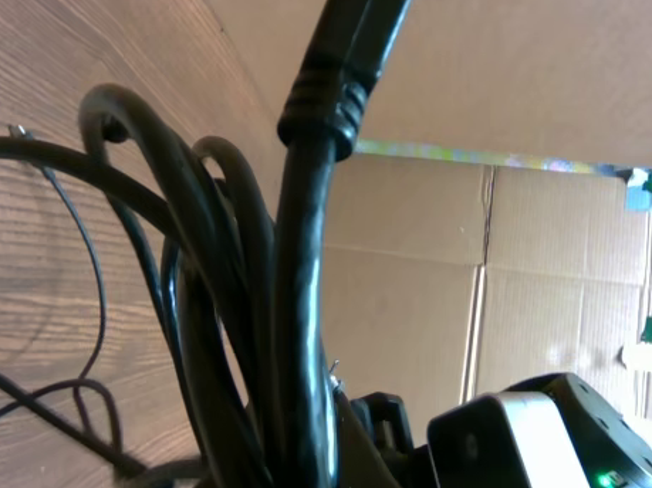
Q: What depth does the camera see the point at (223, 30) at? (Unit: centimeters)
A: 62.0
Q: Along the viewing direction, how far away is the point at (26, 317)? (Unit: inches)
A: 13.1
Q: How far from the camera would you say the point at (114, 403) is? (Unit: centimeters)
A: 46.0
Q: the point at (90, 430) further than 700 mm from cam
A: Nope
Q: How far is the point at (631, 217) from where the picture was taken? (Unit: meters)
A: 0.924
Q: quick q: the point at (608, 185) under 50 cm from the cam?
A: Nope
